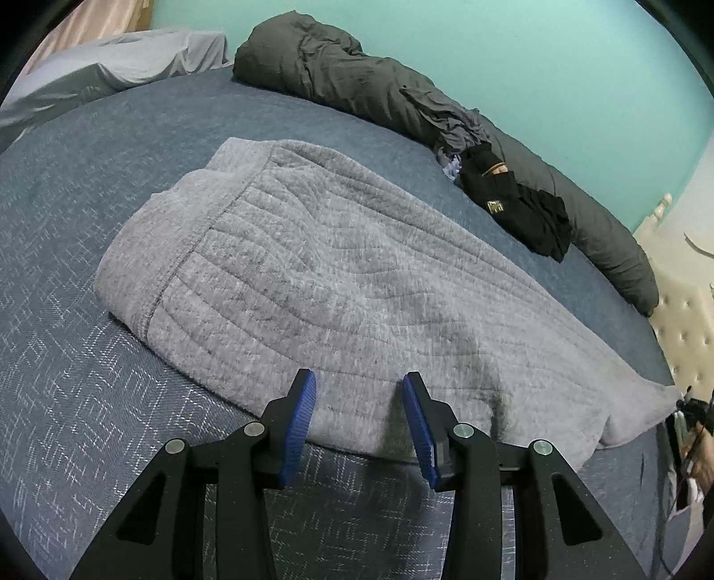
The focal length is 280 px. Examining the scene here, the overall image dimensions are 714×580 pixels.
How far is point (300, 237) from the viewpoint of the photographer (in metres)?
0.156

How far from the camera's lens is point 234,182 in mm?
152

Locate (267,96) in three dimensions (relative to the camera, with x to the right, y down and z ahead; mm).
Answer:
(-207, -467, 470)

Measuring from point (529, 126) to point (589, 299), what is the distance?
708mm

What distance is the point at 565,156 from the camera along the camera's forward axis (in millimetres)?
760

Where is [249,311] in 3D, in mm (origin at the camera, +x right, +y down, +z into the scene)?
(-53, 4, 125)

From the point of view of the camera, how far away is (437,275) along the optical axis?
0.214 metres

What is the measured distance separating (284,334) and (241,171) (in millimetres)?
118

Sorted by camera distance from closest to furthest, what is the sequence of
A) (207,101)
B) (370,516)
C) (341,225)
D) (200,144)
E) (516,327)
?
(370,516) → (341,225) → (516,327) → (200,144) → (207,101)

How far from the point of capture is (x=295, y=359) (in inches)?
5.04

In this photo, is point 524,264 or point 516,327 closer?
point 516,327

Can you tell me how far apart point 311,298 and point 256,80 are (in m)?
0.697

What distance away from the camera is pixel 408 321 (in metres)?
0.165

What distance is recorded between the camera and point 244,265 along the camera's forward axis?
12.8cm

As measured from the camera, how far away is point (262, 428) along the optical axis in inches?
2.92

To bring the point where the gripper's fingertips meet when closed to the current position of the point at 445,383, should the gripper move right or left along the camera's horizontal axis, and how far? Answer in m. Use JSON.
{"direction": "right", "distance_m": 0.051}

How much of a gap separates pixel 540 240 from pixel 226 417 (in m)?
0.591

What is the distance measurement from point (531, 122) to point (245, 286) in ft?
3.739

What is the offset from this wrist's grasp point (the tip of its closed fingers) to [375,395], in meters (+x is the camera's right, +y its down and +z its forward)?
(0.009, 0.012, 0.002)

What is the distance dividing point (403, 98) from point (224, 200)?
1.874 ft

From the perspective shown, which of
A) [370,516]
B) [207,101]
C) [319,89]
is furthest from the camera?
[319,89]

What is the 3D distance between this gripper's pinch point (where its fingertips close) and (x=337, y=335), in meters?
0.022

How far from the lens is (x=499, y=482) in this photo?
53 millimetres

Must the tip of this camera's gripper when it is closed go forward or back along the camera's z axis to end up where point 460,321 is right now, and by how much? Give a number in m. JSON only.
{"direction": "forward", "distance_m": 0.032}

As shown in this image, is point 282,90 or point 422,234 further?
point 282,90

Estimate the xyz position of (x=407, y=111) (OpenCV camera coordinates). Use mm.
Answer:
(110, -438, 514)

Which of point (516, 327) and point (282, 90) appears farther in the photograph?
point (282, 90)
